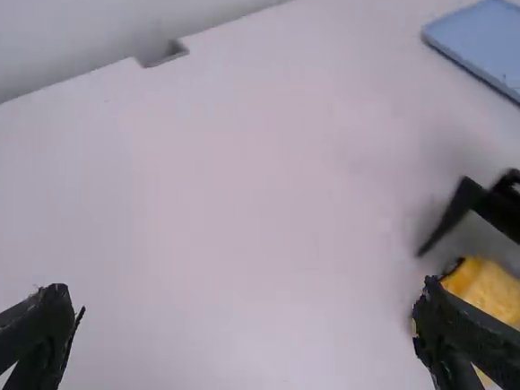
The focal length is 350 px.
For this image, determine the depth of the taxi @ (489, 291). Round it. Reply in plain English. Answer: Maybe 27 centimeters.
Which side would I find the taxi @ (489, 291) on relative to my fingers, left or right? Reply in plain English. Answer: I'm going with right.
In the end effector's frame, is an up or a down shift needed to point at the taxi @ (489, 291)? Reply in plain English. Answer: Move the gripper down.
